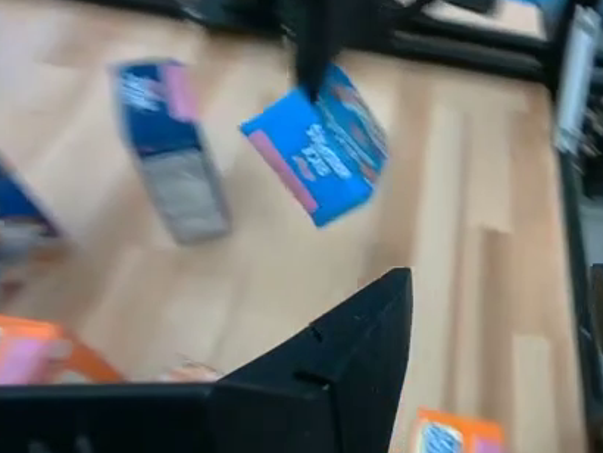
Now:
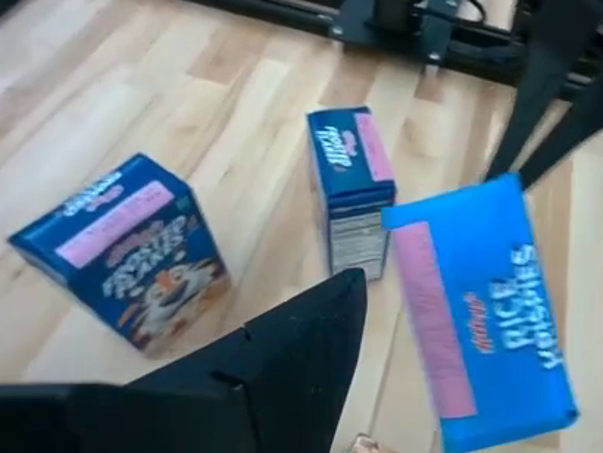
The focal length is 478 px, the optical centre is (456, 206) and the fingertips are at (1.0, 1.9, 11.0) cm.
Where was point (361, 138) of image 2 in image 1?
[170, 86]
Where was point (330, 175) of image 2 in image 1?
[137, 120]
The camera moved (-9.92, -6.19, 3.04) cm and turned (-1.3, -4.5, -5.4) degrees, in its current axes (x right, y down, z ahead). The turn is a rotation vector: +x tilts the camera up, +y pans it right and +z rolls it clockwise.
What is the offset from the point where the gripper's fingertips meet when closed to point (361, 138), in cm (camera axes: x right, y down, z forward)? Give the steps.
In image 1: (170, 86)
Lens distortion: small
Corrected for the turn = (170, 86) rotated by (1.3, 4.5, 5.4) degrees = (229, 56)
Disparity in x = 229 − 361 = -132 px
Pixels from centre = 229 − 456 = -227 px
Depth = (focal length × move right − pixels from centre × move ahead) ÷ disparity = (478 × (-9.92) − (-227) × 3.04) ÷ (-132) = (-4741.76 − (-690.08)) ÷ (-132) = -4051.68 ÷ (-132) = 30.7 cm
Right of the camera = (x − centre x) × depth ÷ focal length = (361 − 456) × 30.7 ÷ 478 = -6.1 cm
Down from the camera = (y − centre y) × depth ÷ focal length = (138 − 206) × 30.7 ÷ 478 = -4.4 cm
Offset = (right, down, depth) − fingertips = (-6.1, -4.4, 30.7) − (1.0, 1.9, 11.0) = (-7.1, -6.3, 19.7) cm
Is that point where the fingertips would close? no
